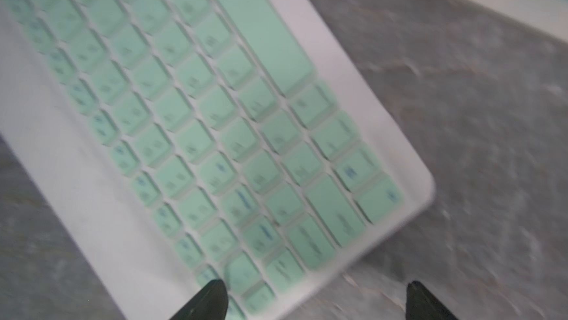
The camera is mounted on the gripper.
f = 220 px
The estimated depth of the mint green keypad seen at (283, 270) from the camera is 10.3 cm.
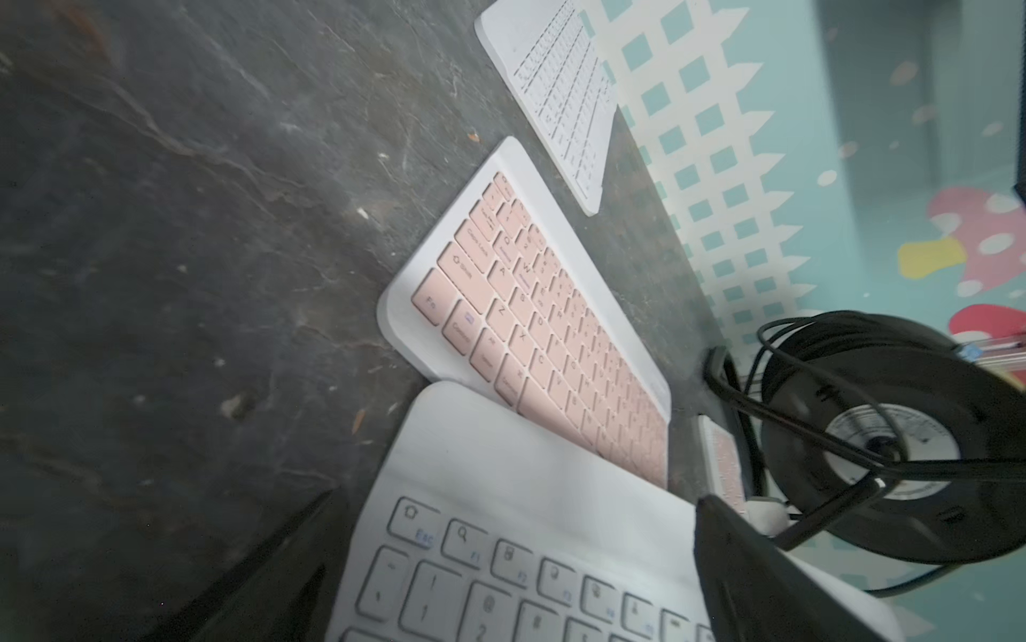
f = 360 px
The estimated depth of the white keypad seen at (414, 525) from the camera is 11.0 cm.
